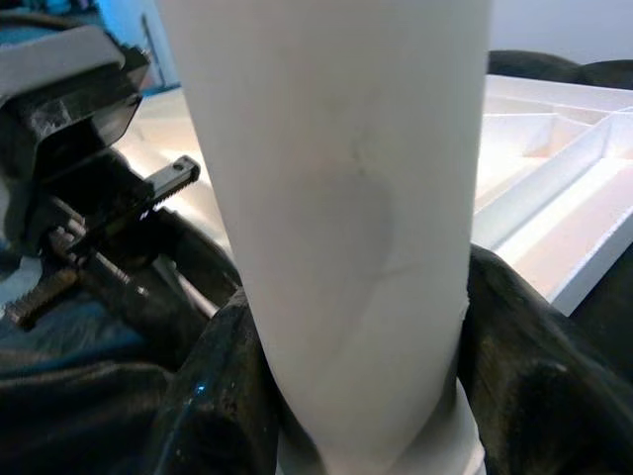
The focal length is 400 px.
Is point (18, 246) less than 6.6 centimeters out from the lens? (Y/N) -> N
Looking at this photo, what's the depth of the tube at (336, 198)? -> roughly 5 centimeters
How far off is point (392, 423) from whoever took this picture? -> roughly 6 centimeters
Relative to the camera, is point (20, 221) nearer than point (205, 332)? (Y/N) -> N
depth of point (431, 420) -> roughly 7 centimeters
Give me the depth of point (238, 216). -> roughly 5 centimeters
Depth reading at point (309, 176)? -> roughly 5 centimeters
